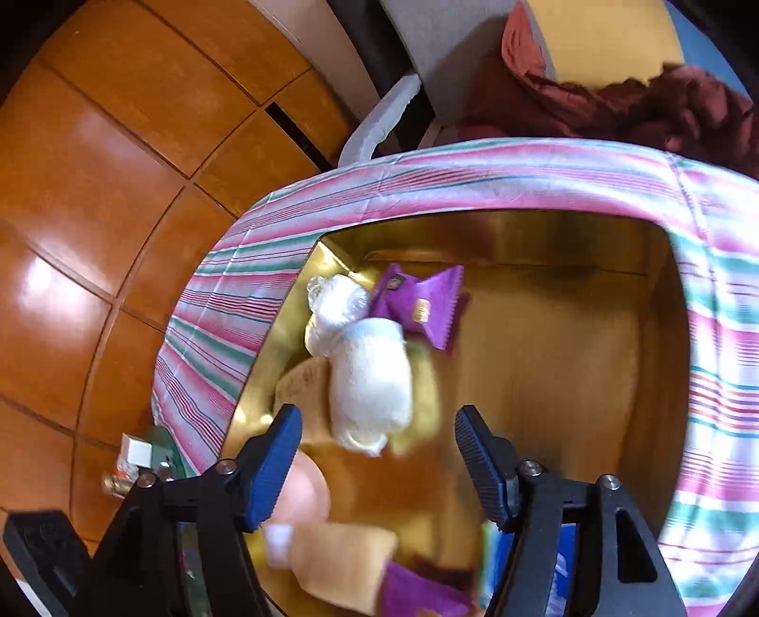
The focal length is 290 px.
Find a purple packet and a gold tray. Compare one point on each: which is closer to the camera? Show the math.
Purple packet: at (422, 305), depth ≈ 17.5 cm
Gold tray: at (568, 352), depth ≈ 14.8 cm
Depths: 14.8 < 17.5
Answer: gold tray
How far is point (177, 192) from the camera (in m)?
0.600
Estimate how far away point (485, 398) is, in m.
0.166
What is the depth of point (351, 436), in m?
0.166
